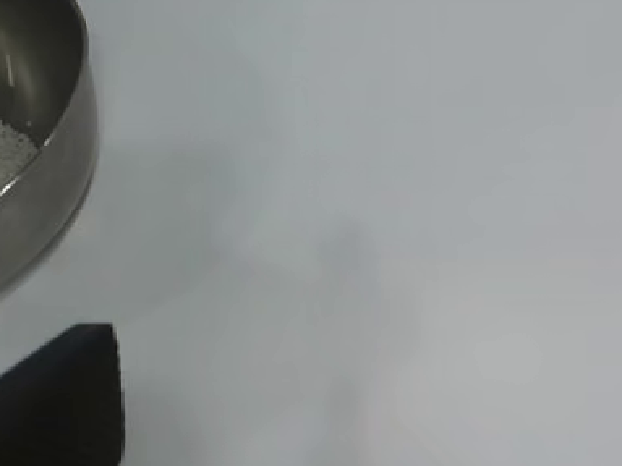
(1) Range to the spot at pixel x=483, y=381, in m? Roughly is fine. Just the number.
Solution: 0.35
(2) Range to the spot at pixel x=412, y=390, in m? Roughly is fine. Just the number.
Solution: 0.35
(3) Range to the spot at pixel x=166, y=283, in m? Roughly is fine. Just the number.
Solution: 0.40
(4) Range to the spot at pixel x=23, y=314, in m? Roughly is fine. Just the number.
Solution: 0.40
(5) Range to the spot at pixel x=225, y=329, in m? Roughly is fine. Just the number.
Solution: 0.38
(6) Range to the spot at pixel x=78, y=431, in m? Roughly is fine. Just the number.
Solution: 0.11
